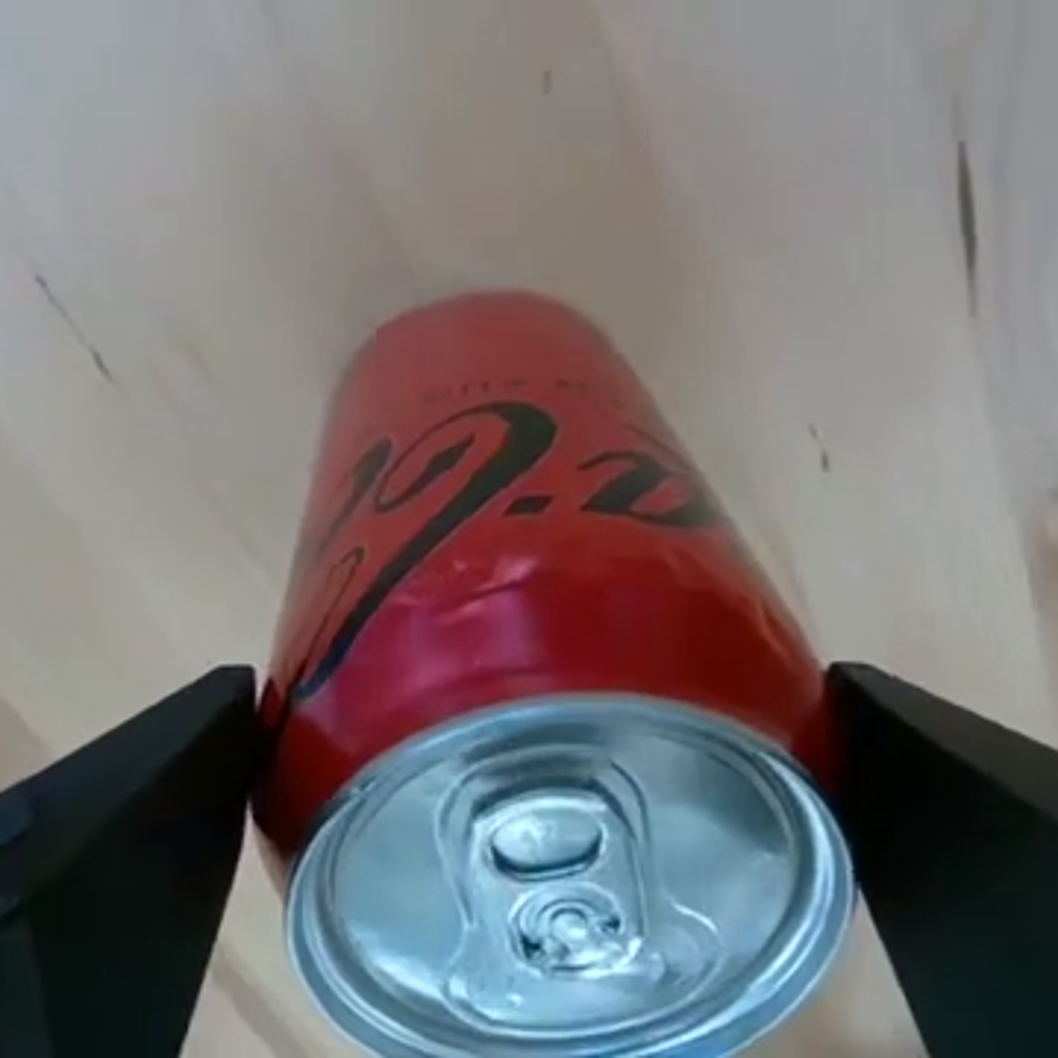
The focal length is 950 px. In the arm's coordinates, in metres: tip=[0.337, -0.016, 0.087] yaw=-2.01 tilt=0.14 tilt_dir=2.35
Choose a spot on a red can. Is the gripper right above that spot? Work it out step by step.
Red can: at (527, 633)
Where the gripper would land: (519, 703)
Offset right in the image: about 0.000 m
Offset up in the image: about 0.022 m
Image right, in the arm's axes = (cos(yaw), sin(yaw)) = (cos(-2.01), sin(-2.01)) = (-0.425, -0.905)
Image up, in the arm's axes = (-sin(yaw), cos(yaw)) = (0.905, -0.425)
Move = offset right * image right + offset up * image up = 0.000 * (-0.425, -0.905) + 0.022 * (0.905, -0.425) = (0.020, -0.009) m
Goal = tip + move = (0.337, -0.016) + (0.020, -0.009) = (0.357, -0.025) m
Distance to move = sqrt(0.020^2 + (-0.009)^2) = 0.022 m
Lined up (within 0.02 m)? 0.022 >= 0.02, so no
